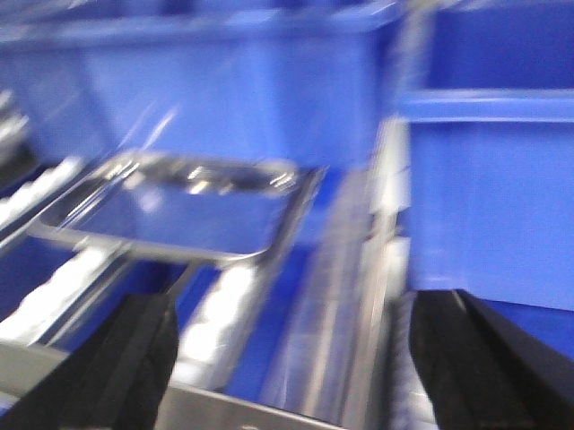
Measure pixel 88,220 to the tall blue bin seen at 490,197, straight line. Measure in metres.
About 0.399 m.
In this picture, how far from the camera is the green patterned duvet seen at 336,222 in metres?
Can't see any green patterned duvet.
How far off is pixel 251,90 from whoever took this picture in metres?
About 0.463 m.
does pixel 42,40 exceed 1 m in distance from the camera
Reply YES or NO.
NO.
